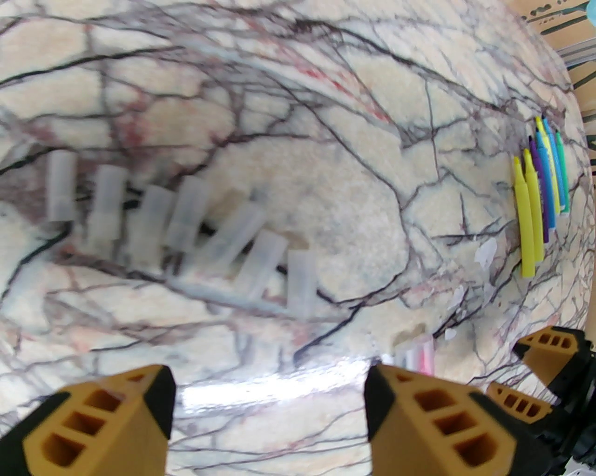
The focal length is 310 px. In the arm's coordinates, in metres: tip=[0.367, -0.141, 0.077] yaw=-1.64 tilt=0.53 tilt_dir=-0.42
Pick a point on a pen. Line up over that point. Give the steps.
Pen: pixel (526, 235)
Going straight down, the gripper lands at: (228, 318)
Error right in the picture ≈ 0.276 m
Error up in the picture ≈ 0.042 m
Picture right, in the arm's axes = (cos(yaw), sin(yaw)) = (cos(-1.64), sin(-1.64)) = (-0.069, -0.998)
Picture up, in the arm's axes = (-sin(yaw), cos(yaw)) = (0.998, -0.069)
Move = error right × picture right + error up × picture up = 0.276 × (-0.069, -0.998) + 0.042 × (0.998, -0.069) = (0.023, -0.278) m
Goal = tip + move = (0.367, -0.141) + (0.023, -0.278) = (0.390, -0.419) m
Length of the move = √(0.023² + (-0.278)²) = 0.279 m
Already lined up (within 0.02 m)? 0.279 ≥ 0.02, so no
